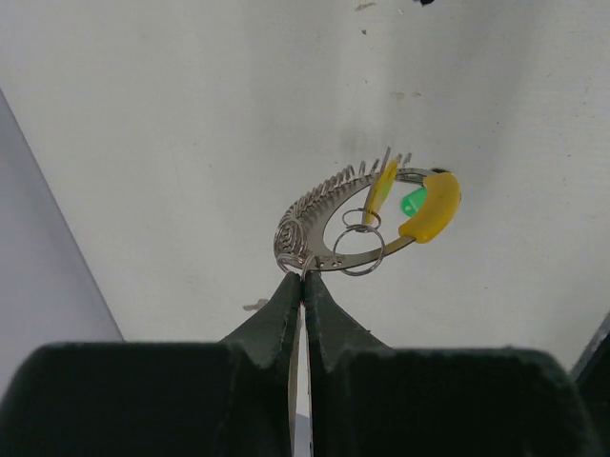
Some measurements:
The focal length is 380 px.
> From the camera, how far is pixel <219, 149>, in centimetres? Format: JSON
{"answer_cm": 38.8}
> i need the depth for pixel <560, 314>
In centimetres, please. Format: JSON
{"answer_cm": 34.1}
> depth from camera for pixel <378, 38>
In centimetres, please. Format: JSON
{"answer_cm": 27.2}
> Has pixel <24, 204> got more than 30 cm of space between it and the camera? Format: JSON
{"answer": true}
> How far away does pixel <203, 268> sit from the point where this was shot, in centimetres? Format: JSON
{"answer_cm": 51.5}
